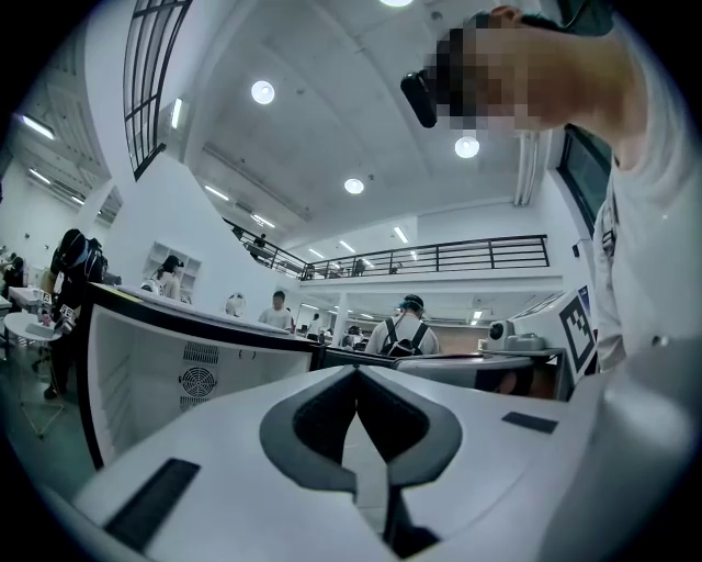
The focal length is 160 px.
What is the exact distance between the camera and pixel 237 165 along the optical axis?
170.30 inches

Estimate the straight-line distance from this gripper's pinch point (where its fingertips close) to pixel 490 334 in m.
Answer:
0.147

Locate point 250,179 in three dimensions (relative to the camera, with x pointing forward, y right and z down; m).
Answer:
(4.881, -3.800, -3.890)

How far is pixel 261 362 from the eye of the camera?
0.423 meters

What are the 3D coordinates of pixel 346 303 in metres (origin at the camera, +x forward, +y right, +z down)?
(5.167, -0.266, 0.566)

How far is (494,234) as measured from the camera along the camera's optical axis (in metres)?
3.386

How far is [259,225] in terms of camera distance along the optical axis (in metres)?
7.121

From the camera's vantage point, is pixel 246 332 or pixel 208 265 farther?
pixel 208 265

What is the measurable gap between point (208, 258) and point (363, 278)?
383.3 cm

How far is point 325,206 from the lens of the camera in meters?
5.968

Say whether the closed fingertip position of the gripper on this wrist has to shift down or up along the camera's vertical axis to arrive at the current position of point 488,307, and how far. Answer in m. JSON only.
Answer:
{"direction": "down", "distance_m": 0.608}

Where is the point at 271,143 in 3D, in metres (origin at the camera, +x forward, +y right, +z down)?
(3.656, -2.421, -4.157)

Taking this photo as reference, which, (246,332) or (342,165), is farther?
(342,165)

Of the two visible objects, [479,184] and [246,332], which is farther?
[479,184]

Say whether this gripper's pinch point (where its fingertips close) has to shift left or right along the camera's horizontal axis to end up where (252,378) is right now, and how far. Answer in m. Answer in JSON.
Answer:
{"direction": "left", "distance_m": 0.300}

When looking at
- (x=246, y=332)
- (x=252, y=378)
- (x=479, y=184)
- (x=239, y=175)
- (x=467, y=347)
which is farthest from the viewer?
(x=467, y=347)

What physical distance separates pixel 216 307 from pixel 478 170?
742.1cm

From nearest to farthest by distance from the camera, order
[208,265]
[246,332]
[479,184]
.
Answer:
1. [246,332]
2. [208,265]
3. [479,184]

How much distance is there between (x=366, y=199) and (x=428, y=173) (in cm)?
217.2

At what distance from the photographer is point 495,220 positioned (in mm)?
3454

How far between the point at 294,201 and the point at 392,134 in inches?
166.75

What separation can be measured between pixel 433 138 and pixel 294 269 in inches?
242.76

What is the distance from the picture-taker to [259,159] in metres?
4.184

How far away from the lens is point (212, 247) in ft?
9.199

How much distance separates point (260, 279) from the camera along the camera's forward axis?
3865 millimetres

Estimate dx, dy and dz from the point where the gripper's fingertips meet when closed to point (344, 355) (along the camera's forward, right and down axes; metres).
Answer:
(0.193, -0.026, 0.080)

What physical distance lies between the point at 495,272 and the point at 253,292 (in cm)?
546.4
